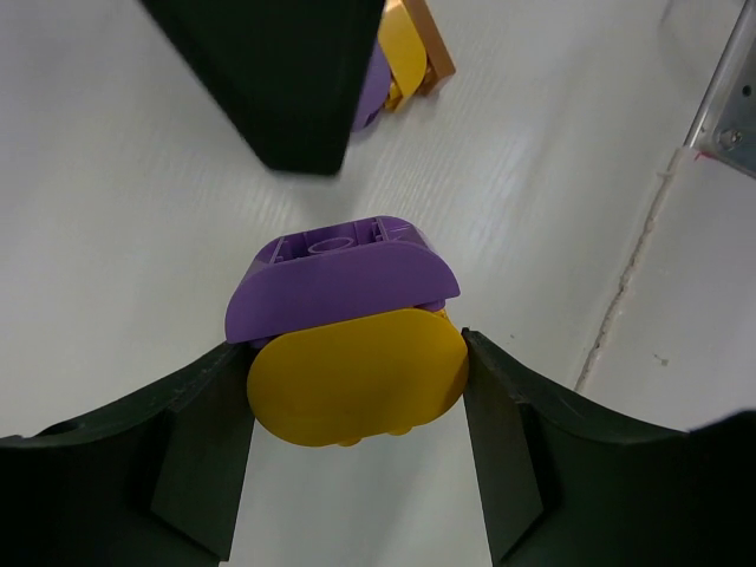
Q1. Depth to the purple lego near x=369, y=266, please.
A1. 11.5 cm

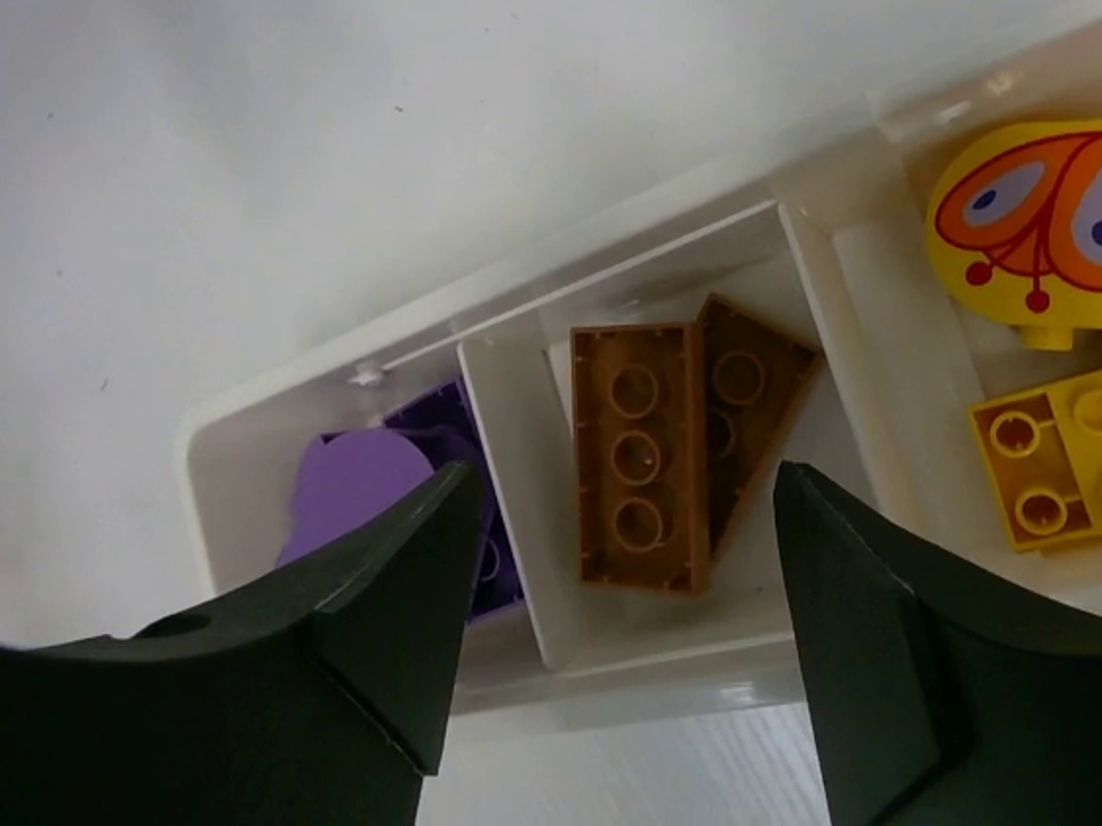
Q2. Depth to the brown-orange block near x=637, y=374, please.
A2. 18.7 cm

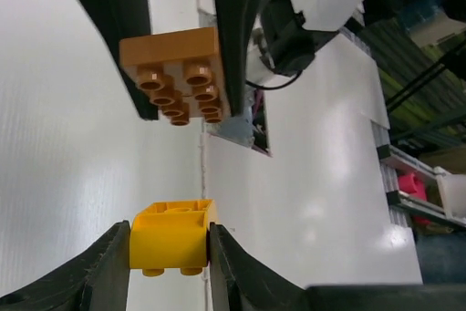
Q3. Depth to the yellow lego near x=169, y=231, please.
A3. 14.1 cm

